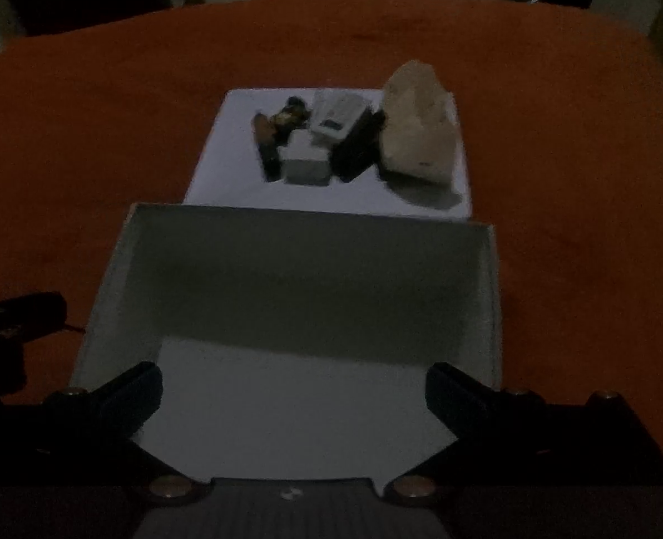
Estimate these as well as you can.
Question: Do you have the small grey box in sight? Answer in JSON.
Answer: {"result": true}

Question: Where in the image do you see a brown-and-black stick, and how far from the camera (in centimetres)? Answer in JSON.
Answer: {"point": [265, 145], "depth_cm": 51.6}

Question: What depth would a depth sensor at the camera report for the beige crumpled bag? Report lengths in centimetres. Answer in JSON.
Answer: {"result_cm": 47.2}

